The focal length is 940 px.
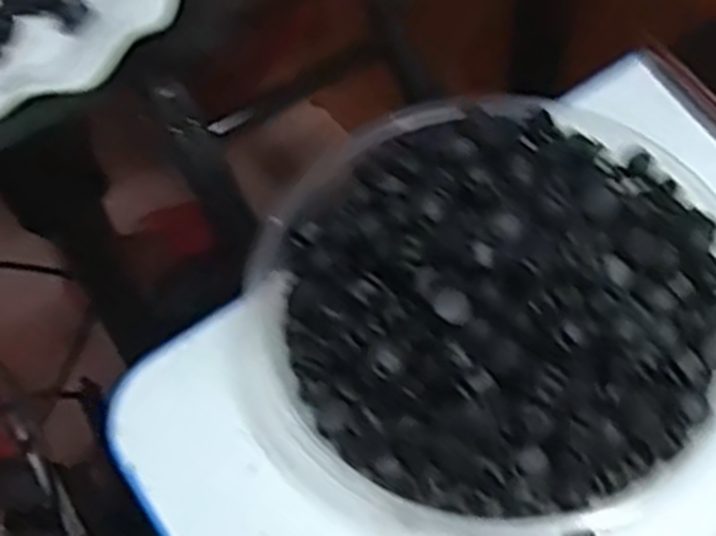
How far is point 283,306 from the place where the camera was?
469 millimetres

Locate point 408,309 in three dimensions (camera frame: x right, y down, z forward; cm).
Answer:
(2.4, 1.9, 43.4)

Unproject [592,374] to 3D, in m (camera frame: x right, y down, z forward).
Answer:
(0.103, 0.047, 0.411)

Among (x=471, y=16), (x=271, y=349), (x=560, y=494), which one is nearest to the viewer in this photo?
(x=560, y=494)

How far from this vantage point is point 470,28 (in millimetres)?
615

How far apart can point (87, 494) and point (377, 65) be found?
491 millimetres

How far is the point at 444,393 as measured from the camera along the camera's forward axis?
41.9cm

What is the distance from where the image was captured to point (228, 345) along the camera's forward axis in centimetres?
46.4

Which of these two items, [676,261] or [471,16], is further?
[471,16]

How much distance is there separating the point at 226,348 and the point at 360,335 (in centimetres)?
7.8

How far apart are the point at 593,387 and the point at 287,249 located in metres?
0.162

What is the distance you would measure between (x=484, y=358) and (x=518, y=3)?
0.300 m

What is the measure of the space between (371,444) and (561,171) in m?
0.164

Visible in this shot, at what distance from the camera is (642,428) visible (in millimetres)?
400

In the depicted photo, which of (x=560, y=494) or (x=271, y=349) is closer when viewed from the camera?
(x=560, y=494)

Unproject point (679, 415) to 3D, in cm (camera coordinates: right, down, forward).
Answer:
(14.1, 6.4, 41.0)

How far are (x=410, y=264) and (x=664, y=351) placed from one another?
0.120 m

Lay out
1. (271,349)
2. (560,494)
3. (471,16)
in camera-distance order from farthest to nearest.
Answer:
1. (471,16)
2. (271,349)
3. (560,494)

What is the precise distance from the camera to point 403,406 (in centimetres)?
42.1

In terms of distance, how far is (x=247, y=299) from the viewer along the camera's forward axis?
1.549ft

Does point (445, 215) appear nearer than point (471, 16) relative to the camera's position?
Yes

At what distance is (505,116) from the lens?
1.660 ft

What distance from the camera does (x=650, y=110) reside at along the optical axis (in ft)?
1.765
